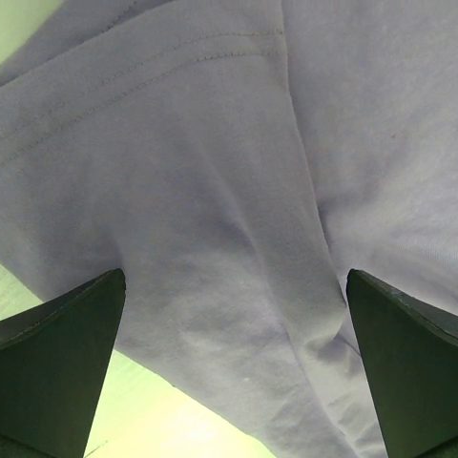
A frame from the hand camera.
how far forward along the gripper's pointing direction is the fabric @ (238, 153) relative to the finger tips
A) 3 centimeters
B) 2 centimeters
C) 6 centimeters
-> A)
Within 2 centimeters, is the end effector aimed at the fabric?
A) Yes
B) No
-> B)
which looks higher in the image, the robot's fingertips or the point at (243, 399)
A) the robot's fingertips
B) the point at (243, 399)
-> A)
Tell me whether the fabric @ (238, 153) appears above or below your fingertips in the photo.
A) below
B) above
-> B)
